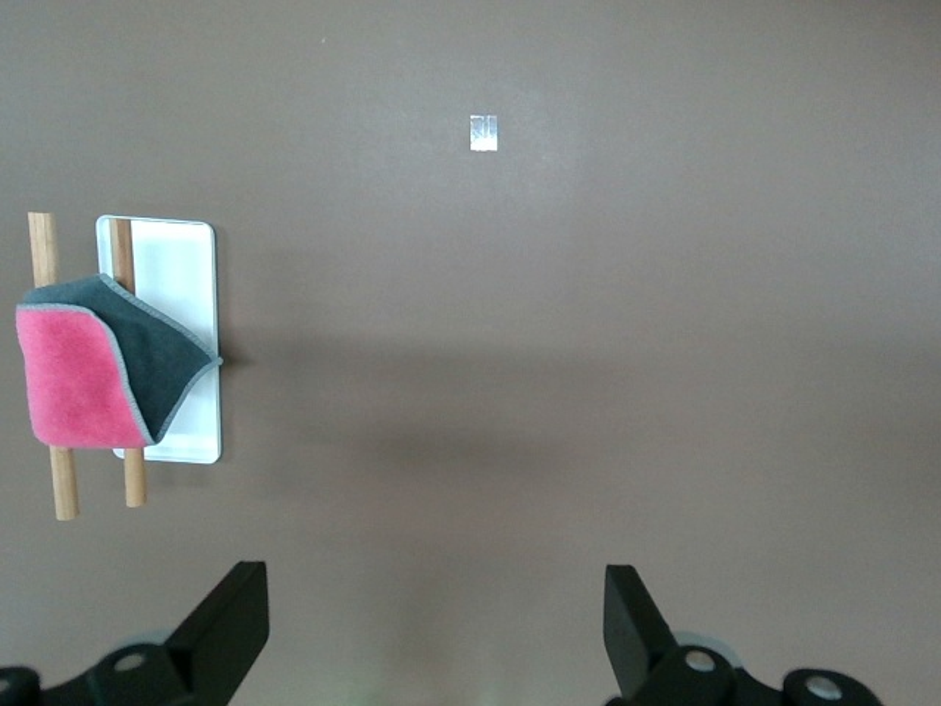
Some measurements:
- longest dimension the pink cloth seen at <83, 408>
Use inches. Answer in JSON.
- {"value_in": 4.4}
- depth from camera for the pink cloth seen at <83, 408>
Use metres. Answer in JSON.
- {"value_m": 0.436}
